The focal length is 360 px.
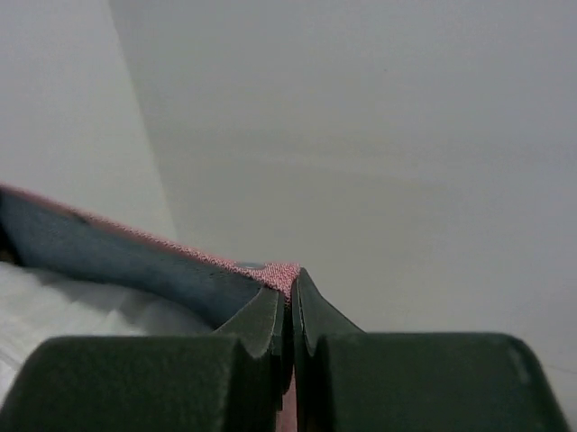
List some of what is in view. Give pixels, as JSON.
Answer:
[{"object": "pink hem", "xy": [275, 273]}, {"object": "pillow", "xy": [63, 310]}]

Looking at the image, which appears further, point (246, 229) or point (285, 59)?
point (246, 229)

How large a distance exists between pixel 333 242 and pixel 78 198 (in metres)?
0.588

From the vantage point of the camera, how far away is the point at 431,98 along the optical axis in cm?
56.2

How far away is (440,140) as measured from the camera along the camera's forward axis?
1.909 feet

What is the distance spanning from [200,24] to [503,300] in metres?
0.796

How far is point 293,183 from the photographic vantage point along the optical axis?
0.769 metres

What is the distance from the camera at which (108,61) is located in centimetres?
80.7

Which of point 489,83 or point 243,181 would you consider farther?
point 243,181

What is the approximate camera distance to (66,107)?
0.745 meters

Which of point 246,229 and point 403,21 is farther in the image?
point 246,229

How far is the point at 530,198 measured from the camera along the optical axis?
551 millimetres

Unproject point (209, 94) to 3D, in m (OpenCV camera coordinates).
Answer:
(-0.184, -0.273, 0.782)

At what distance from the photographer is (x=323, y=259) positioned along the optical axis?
2.693 feet

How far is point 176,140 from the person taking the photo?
896 mm

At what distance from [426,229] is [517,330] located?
0.837ft

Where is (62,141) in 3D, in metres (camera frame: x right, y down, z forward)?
(-0.493, -0.164, 0.751)

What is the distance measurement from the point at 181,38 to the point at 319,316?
2.685ft
